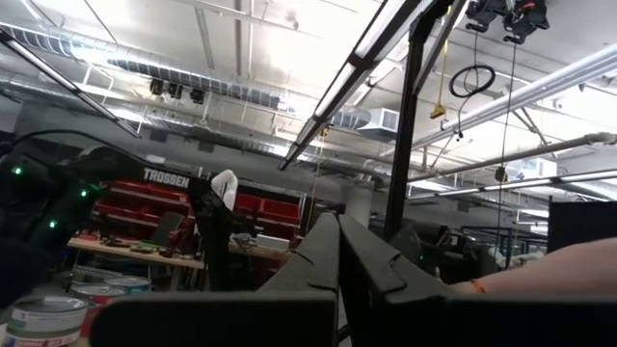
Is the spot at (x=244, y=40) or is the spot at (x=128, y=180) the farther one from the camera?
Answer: the spot at (x=244, y=40)
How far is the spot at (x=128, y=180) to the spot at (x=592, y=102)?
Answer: 4.00 meters
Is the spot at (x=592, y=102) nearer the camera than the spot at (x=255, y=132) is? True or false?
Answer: true
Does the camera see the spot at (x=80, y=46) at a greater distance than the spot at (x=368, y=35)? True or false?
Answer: true
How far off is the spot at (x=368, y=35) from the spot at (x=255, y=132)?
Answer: 2.98 meters
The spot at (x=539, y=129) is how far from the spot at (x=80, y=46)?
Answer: 5.25 meters
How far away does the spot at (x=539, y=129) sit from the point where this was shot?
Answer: 3.57 meters
